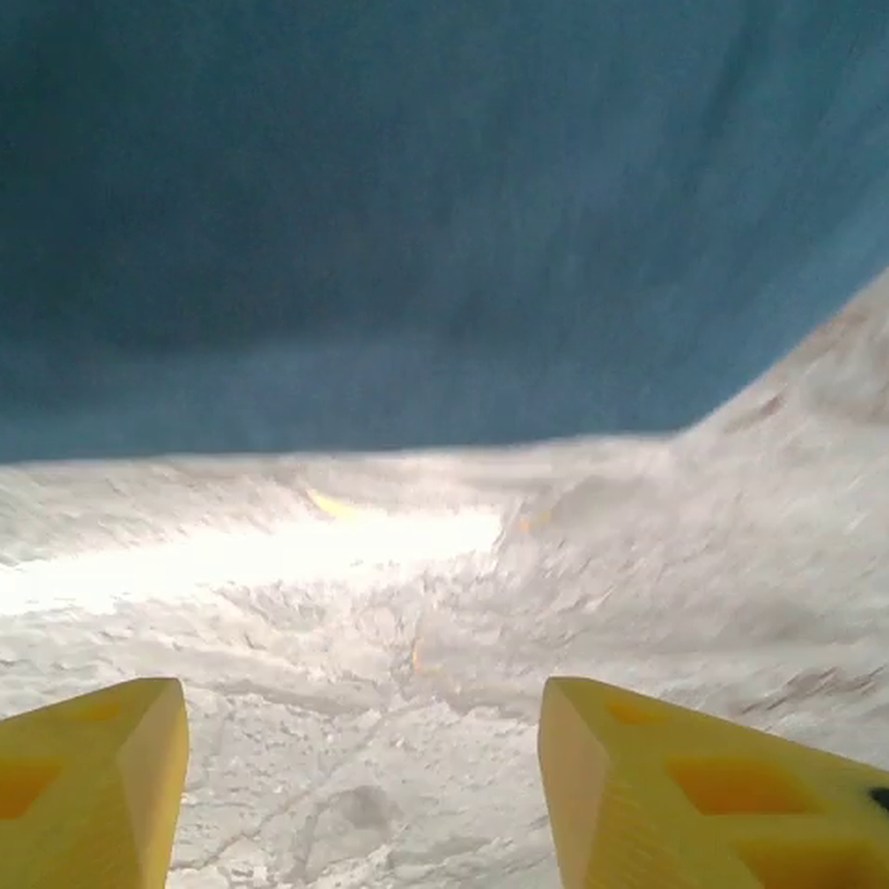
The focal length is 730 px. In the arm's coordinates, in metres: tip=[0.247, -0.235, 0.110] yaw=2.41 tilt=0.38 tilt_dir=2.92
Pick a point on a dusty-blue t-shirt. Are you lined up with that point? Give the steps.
Dusty-blue t-shirt: pixel (306, 223)
Where the gripper would land: (236, 493)
Gap right in the picture ≈ 0.018 m
Gap up in the picture ≈ 0.064 m
Picture right, in the arm's axes = (cos(yaw), sin(yaw)) = (cos(2.41), sin(2.41)) = (-0.744, 0.668)
Picture up, in the arm's axes = (-sin(yaw), cos(yaw)) = (-0.668, -0.744)
Move = gap right * picture right + gap up * picture up = 0.018 * (-0.744, 0.668) + 0.064 * (-0.668, -0.744) = (-0.056, -0.036) m
Target = tip + move = (0.247, -0.235) + (-0.056, -0.036) = (0.191, -0.271) m
Length of the move = sqrt((-0.056)^2 + (-0.036)^2) = 0.067 m
Lined up (within 0.02 m)? 0.067 >= 0.02, so no
